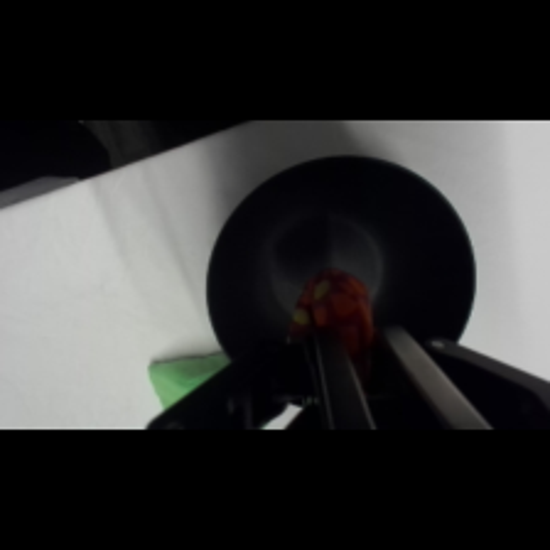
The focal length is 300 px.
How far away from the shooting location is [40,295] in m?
0.261

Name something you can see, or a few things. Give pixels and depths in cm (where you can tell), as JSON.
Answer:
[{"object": "black bowl", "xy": [263, 263], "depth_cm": 24.7}, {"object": "green cube", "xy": [185, 374], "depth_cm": 25.0}, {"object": "orange-red speckled ball", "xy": [332, 305]}]

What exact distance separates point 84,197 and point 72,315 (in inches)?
4.15

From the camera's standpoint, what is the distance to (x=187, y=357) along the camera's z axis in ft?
0.892

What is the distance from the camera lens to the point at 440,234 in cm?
20.2

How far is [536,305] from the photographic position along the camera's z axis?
10.12 inches

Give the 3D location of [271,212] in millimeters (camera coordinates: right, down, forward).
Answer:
(-4, -50, 224)

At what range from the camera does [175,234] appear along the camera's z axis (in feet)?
0.811

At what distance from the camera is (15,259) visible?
0.254 metres

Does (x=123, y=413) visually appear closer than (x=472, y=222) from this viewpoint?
No

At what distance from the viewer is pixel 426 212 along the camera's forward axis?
0.657 ft

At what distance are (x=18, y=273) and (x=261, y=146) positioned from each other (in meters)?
0.235

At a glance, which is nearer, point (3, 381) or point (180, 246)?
point (180, 246)

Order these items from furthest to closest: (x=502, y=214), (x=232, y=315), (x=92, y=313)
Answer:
(x=92, y=313), (x=502, y=214), (x=232, y=315)

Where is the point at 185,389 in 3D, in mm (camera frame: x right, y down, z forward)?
(-72, 88, 236)

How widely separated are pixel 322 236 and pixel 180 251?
0.120 m

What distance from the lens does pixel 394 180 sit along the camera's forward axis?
7.60 inches

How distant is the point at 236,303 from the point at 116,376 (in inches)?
5.97
